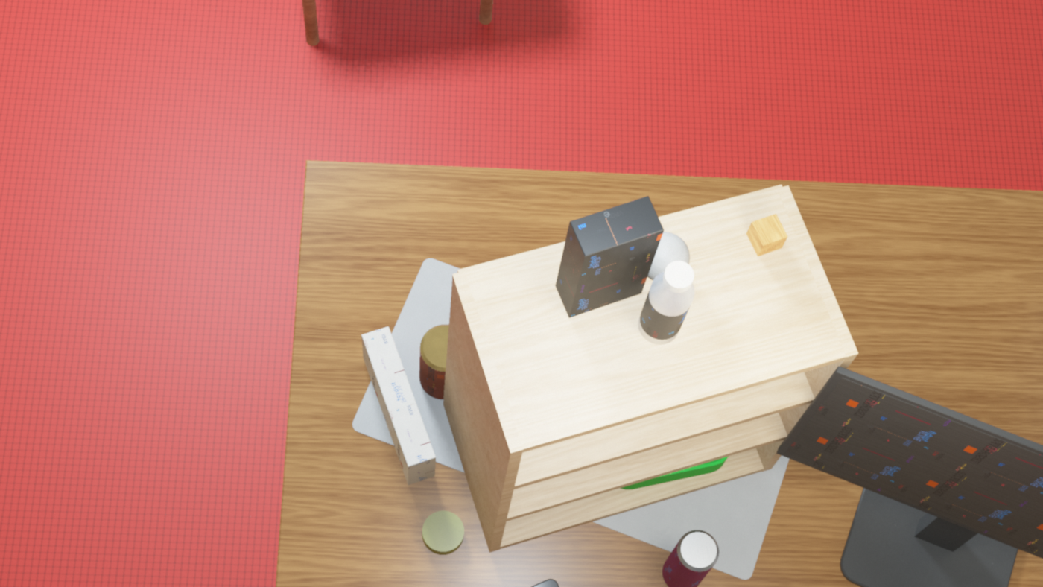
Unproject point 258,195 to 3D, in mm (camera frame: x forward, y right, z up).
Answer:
(3319, -544, 203)

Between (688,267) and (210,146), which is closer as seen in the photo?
(688,267)

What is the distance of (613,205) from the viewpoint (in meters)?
2.322

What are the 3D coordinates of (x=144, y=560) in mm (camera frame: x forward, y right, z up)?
(3013, -710, -503)

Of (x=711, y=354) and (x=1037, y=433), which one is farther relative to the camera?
(x=1037, y=433)

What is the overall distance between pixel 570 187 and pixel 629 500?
0.477 metres

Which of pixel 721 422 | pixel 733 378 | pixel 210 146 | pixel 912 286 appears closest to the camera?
pixel 733 378

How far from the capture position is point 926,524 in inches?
82.86

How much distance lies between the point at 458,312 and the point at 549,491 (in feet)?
1.007

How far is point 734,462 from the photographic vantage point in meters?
2.169

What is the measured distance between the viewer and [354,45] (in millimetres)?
3472

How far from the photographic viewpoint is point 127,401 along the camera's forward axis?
312.9 centimetres

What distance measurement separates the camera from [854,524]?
215.2 cm

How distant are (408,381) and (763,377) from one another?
614mm

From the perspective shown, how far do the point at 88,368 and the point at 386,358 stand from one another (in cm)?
123.9

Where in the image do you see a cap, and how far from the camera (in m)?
[442,532], 2.100 m

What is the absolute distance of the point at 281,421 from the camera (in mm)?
3136

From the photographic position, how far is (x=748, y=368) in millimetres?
1751
